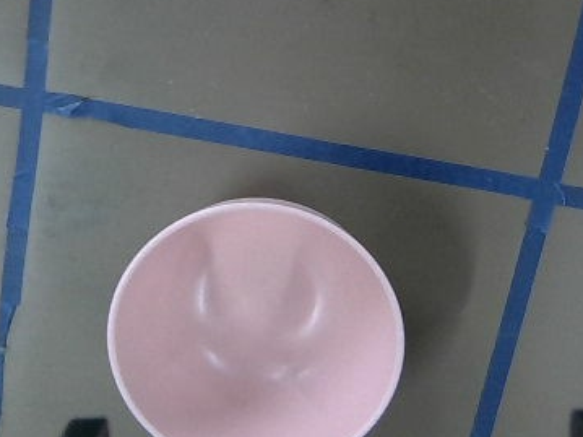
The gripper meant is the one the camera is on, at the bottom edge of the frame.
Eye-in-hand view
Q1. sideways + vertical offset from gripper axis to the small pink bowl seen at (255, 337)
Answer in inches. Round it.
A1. left 1 and down 2

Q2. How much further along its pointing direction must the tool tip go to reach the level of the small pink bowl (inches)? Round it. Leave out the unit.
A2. 8

